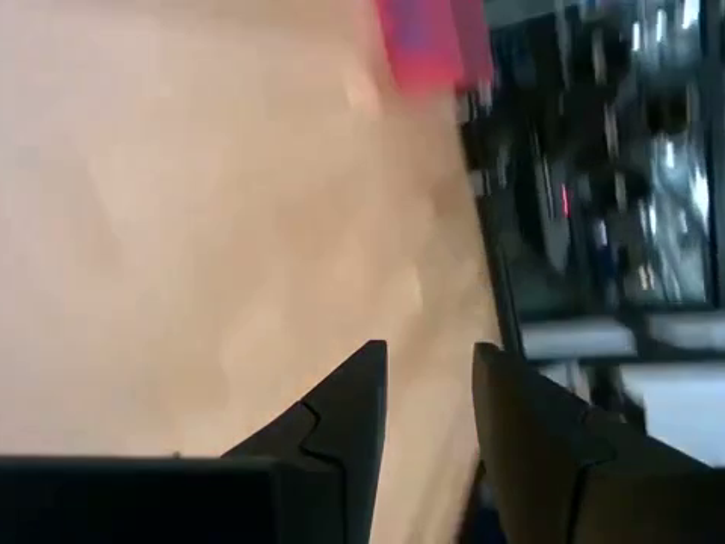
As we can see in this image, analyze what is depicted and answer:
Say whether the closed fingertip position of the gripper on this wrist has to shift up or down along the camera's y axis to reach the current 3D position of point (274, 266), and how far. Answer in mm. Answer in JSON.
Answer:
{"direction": "up", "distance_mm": 23}

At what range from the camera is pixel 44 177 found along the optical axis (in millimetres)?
165

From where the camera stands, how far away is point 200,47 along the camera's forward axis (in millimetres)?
238

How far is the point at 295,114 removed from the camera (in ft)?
1.01

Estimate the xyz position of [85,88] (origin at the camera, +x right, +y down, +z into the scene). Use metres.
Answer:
(-0.101, -0.067, 0.181)

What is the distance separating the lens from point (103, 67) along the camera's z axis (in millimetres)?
190

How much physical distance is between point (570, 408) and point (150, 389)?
166 mm

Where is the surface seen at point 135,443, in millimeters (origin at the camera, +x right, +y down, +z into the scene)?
(-84, 63, 182)

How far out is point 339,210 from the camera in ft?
1.12

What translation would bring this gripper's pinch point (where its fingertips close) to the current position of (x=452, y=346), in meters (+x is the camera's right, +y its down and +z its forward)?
(0.084, 0.062, 0.424)

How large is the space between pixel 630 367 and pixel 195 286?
759mm

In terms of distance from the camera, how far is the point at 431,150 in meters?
0.55

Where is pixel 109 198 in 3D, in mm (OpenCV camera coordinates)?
(-94, -27, 185)

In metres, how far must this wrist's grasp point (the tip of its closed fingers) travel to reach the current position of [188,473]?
0.08

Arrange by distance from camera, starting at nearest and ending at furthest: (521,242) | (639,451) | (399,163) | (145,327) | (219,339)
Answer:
(639,451) → (145,327) → (219,339) → (399,163) → (521,242)

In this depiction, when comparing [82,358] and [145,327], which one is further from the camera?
[145,327]

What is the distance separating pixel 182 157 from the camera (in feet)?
0.72

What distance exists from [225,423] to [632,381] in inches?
29.40

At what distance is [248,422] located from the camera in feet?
0.77

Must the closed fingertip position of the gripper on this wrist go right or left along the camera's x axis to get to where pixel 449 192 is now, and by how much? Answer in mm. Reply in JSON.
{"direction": "right", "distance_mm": 93}

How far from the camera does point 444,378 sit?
1.638 feet

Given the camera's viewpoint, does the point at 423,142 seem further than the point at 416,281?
Yes

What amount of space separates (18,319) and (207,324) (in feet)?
0.26

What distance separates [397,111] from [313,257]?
0.752 ft

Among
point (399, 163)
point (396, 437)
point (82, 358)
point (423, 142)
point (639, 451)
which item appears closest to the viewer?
point (639, 451)

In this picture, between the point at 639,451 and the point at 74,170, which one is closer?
the point at 639,451

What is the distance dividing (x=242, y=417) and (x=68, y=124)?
0.14m
